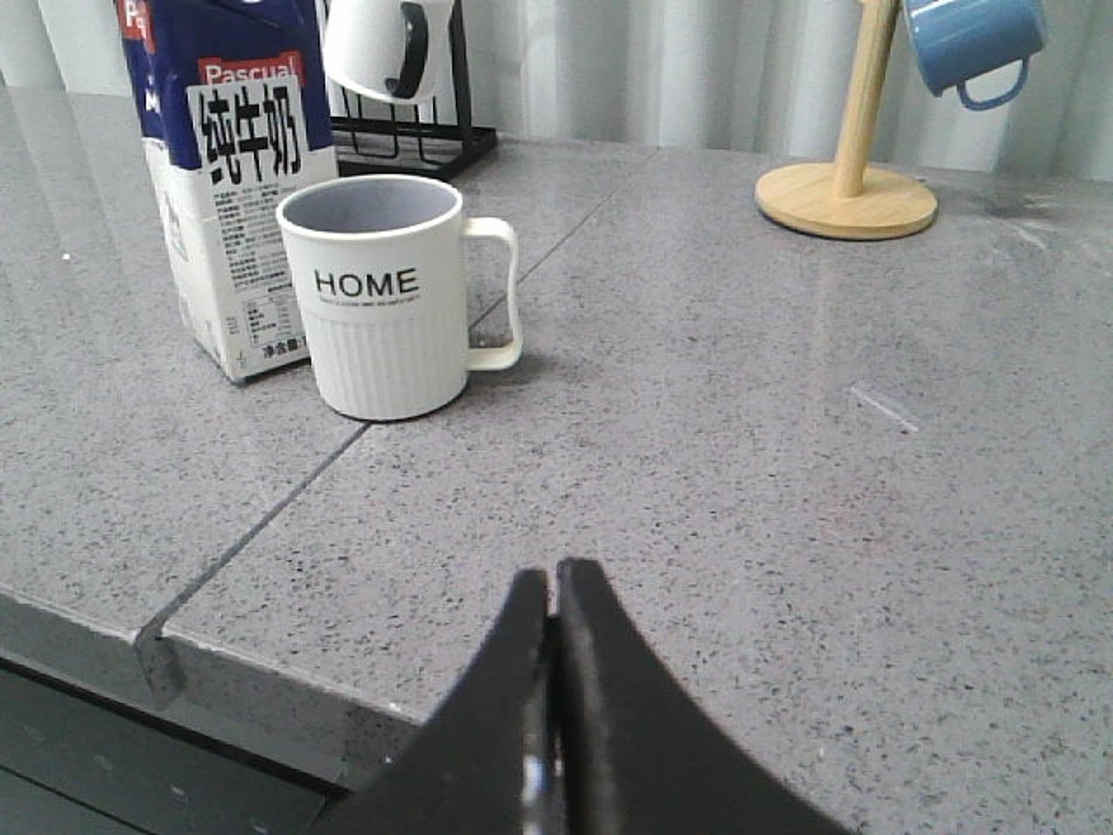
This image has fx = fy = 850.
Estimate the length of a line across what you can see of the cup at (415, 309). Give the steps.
Actual size ~ 11.7 cm
Edges: (384, 175), (439, 408)
Size in the image = sqrt((439 - 384)**2 + (408 - 175)**2) = 239 px
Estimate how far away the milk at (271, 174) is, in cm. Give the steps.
Actual size ~ 8.6 cm
Edges: (157, 196), (336, 163)
Size in the image = sqrt((336 - 157)**2 + (196 - 163)**2) = 182 px
Depth = focal length * actual size / size in the image = 850 * 8.6 / 182 = 40.2 cm
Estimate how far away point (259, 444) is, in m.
0.396
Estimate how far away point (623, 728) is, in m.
0.075
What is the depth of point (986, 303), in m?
0.503
